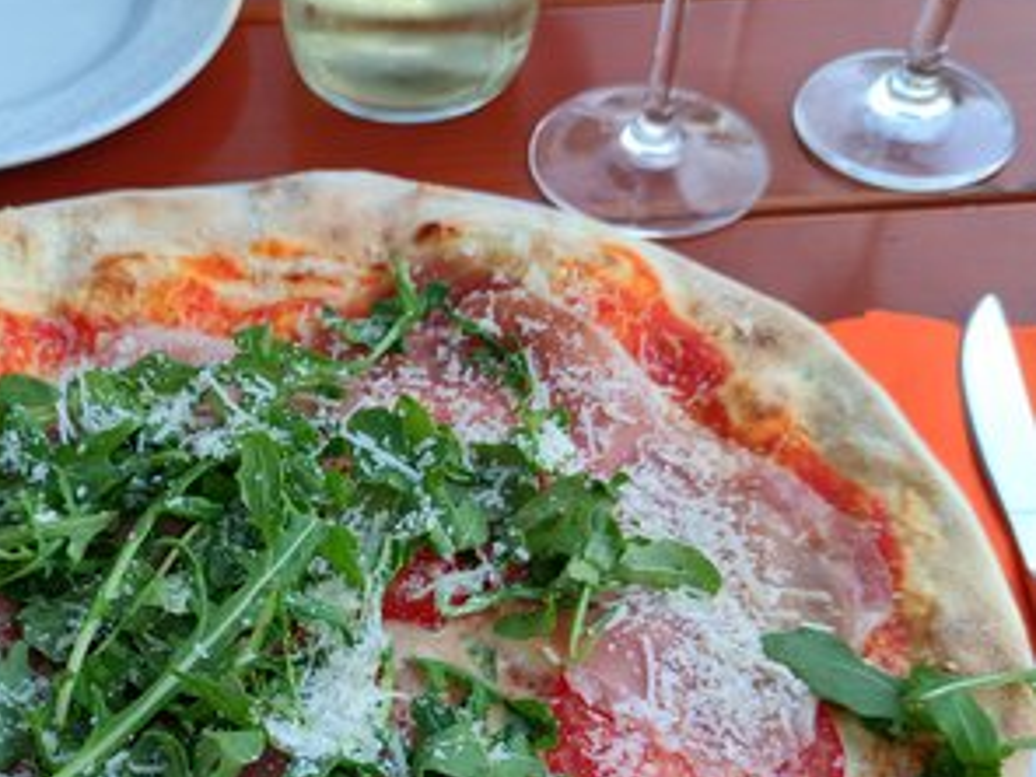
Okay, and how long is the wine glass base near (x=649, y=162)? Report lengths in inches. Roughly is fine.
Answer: 3
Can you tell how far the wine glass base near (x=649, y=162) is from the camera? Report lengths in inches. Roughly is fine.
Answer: 34
